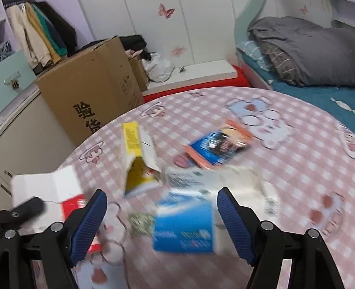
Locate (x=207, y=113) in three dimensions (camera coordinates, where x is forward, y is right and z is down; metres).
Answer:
(0.298, 0.052, -0.053)

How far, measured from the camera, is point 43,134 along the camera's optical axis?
76.7 centimetres

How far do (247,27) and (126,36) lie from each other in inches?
36.53

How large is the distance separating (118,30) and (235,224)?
1481mm

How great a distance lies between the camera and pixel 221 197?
10.9 cm

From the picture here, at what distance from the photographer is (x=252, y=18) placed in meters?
1.03

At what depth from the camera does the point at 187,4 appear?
101.2 cm

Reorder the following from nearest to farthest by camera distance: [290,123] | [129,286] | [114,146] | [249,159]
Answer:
[129,286], [249,159], [290,123], [114,146]

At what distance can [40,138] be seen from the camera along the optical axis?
0.74m

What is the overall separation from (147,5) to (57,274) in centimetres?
145.6

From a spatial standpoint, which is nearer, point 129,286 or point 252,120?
point 129,286

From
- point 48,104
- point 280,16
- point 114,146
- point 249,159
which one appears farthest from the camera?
point 280,16

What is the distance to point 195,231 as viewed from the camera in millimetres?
140

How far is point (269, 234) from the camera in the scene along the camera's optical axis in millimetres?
64

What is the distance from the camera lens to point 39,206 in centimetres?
13.1

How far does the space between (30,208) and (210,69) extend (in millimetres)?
1307

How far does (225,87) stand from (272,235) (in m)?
0.33

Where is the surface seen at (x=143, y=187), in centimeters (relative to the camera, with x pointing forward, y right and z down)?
(21.6, -4.3, 5.4)

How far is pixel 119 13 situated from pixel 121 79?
712 mm

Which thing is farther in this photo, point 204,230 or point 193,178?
point 193,178

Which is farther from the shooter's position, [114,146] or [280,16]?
[280,16]

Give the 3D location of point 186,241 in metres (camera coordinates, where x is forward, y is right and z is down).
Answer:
(0.139, 0.009, 0.084)

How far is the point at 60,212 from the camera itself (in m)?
0.14
